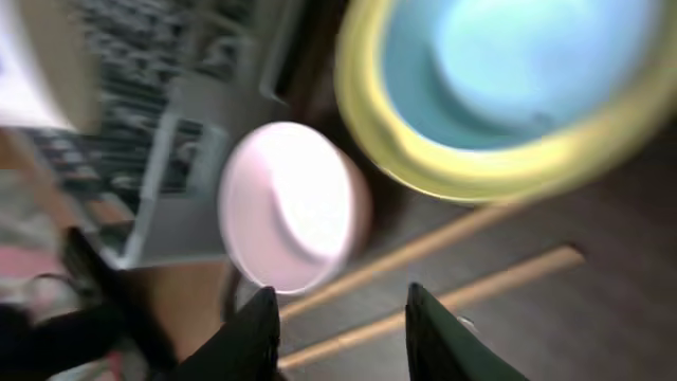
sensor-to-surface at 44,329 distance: 15 in
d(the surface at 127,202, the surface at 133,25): 9 in
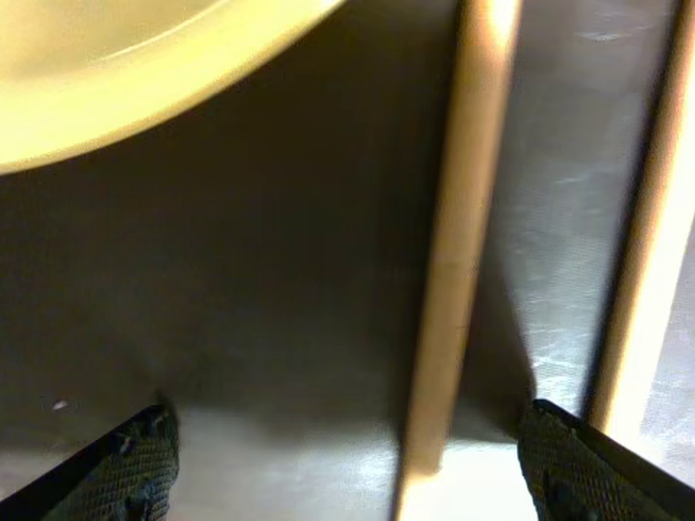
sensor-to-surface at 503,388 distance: 4 in
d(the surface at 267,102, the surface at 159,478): 3 in
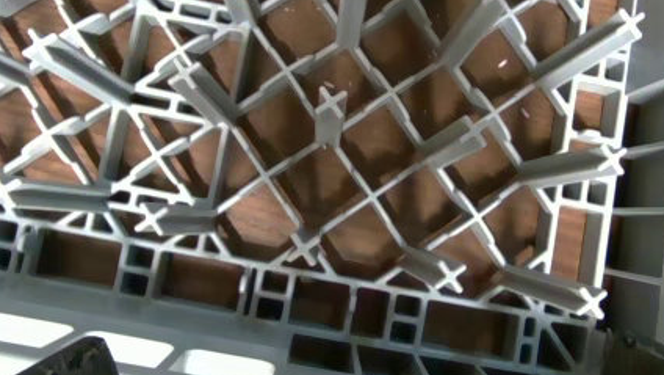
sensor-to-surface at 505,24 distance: 10 in
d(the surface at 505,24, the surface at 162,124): 7 in
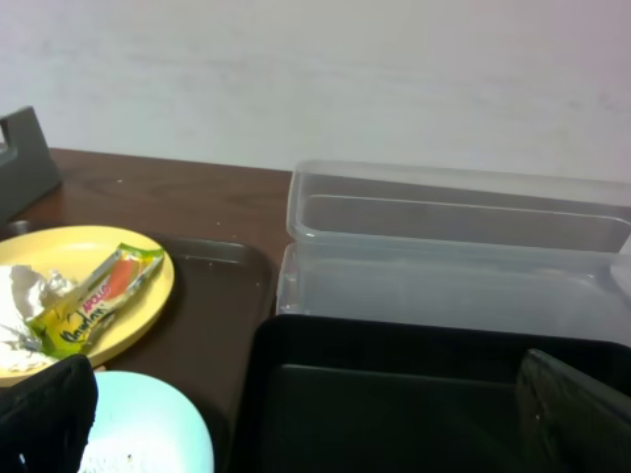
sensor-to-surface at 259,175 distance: 23 in
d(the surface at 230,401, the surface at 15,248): 10 in
